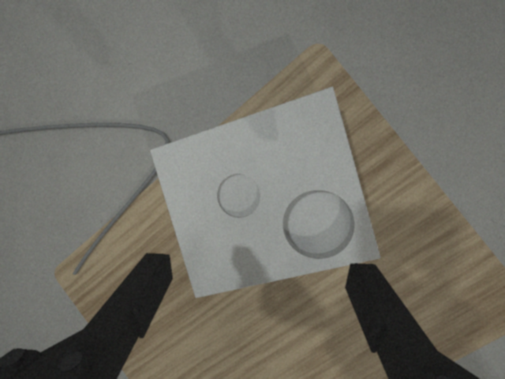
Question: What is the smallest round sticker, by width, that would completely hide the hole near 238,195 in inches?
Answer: 1.2

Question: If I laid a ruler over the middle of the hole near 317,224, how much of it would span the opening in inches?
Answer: 1.8

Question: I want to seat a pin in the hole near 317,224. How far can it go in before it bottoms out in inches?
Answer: 0.4

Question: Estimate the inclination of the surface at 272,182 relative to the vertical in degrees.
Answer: 90

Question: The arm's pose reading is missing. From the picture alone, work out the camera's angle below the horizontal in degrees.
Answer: 80

